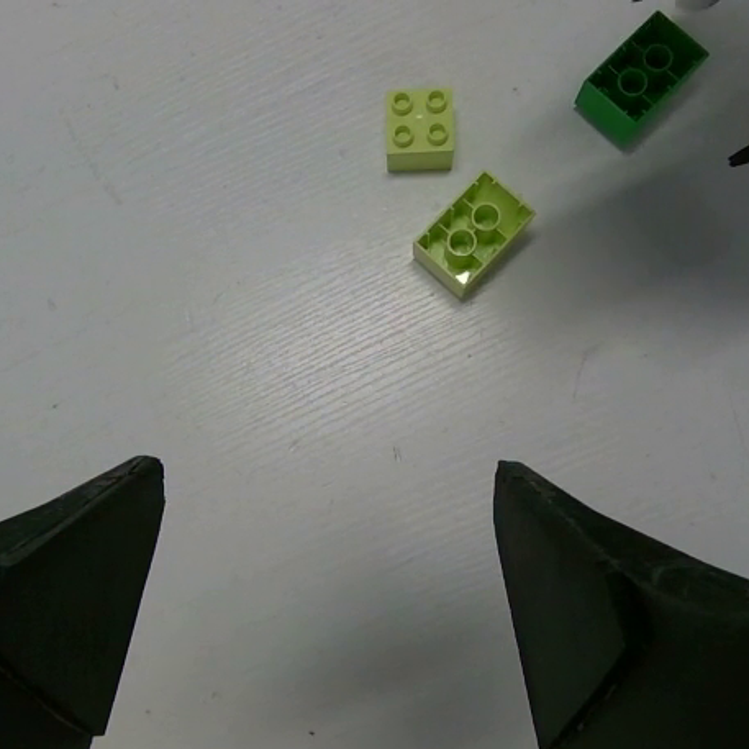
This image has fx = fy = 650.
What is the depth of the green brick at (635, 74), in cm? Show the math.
True size ≈ 3.2 cm
Edges: (612, 55), (664, 100)
Size in pixels = √((664 - 612)² + (100 - 55)²) = 69 px
Depth = focal length × true size / size in pixels = 650 × 3.2 / 69 = 30.1 cm
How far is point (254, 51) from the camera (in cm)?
33.0
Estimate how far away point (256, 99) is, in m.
0.328
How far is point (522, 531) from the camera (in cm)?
12.3
